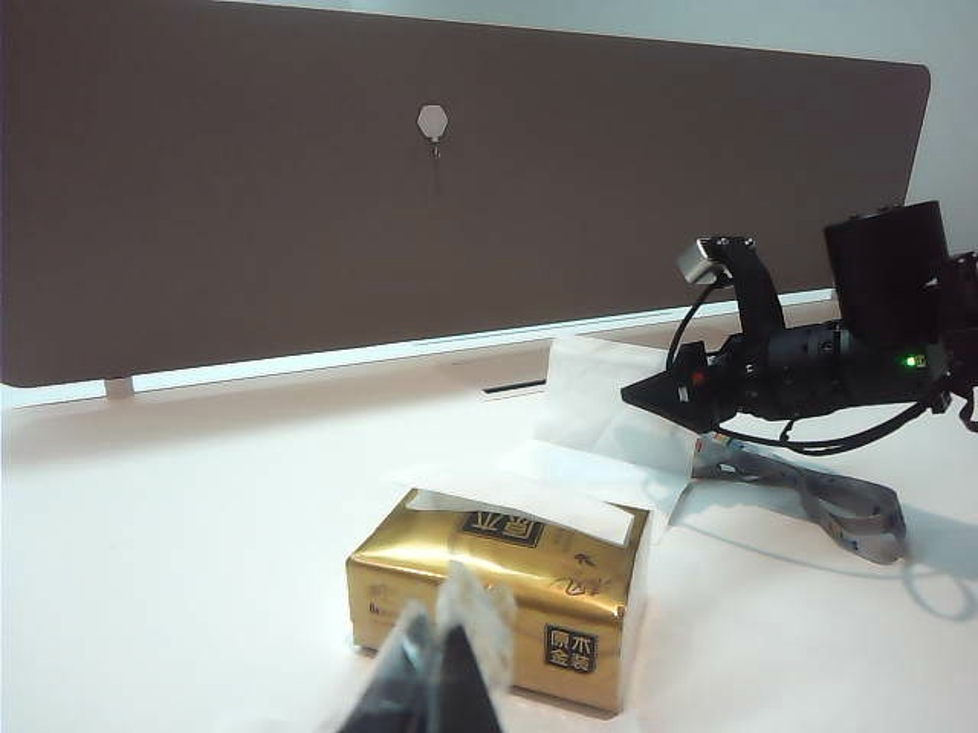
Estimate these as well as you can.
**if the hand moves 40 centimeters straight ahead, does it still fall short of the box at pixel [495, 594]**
No.

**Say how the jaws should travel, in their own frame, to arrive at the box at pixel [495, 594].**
Right: 0.5 centimeters, then down: 16.3 centimeters, then forward: 16.1 centimeters.

